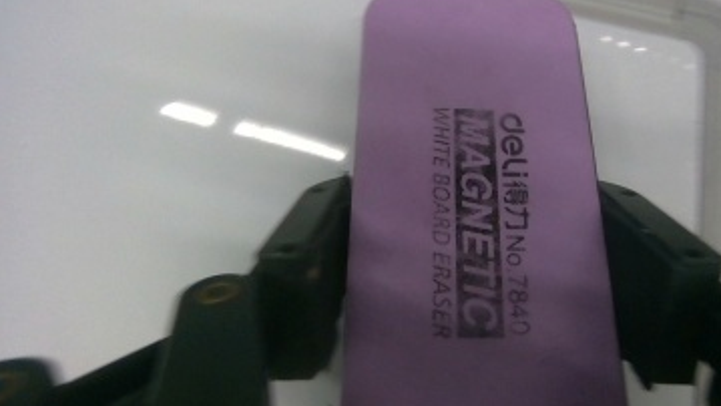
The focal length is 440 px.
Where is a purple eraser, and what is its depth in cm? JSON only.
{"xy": [481, 348], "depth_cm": 7.3}
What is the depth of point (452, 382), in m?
0.071
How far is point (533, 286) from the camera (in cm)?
7.6
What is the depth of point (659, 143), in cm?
12.8
